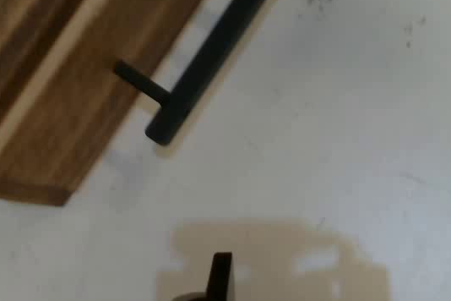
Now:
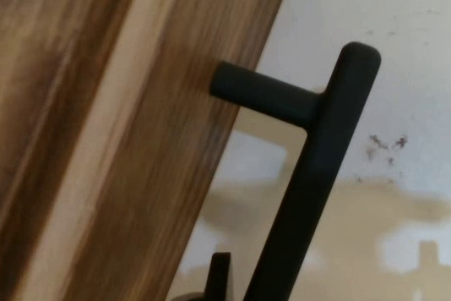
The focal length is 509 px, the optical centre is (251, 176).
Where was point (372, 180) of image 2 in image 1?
[306, 18]
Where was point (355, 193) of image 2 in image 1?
[295, 24]
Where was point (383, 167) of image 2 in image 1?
[314, 12]
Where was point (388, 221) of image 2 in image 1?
[310, 44]
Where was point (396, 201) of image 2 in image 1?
[317, 33]
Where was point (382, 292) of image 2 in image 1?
[296, 84]
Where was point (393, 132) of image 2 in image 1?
out of view
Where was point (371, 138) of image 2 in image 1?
out of view
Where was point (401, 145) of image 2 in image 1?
out of view
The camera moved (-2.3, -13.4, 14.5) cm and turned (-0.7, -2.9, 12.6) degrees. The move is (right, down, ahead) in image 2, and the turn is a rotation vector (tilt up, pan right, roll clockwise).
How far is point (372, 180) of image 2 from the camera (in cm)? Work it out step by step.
In image 1: (306, 18)
Lens distortion: small
Corrected for the turn = (306, 18) rotated by (0.7, 2.9, -12.6) degrees = (295, -1)
Shift in y = -1 - 180 = -181 px
Pixels from centre = -1 - 176 = -177 px
Depth = (focal length * move down - pixels from centre * move ahead) / shift = (509 * (-13.4) - (-177) * 14.5) / (-181) = (-6820.6 - (-2566.5)) / (-181) = -4254.1 / (-181) = 23.5 cm
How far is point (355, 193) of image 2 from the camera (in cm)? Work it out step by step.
In image 1: (295, 24)
Lens distortion: small
Corrected for the turn = (295, 24) rotated by (0.7, 2.9, -12.6) degrees = (286, 8)
Shift in y = 8 - 193 = -185 px
Pixels from centre = 8 - 176 = -168 px
Depth = (focal length * move down - pixels from centre * move ahead) / shift = (509 * (-13.4) - (-168) * 14.5) / (-185) = (-6820.6 - (-2436)) / (-185) = -4384.6 / (-185) = 23.7 cm
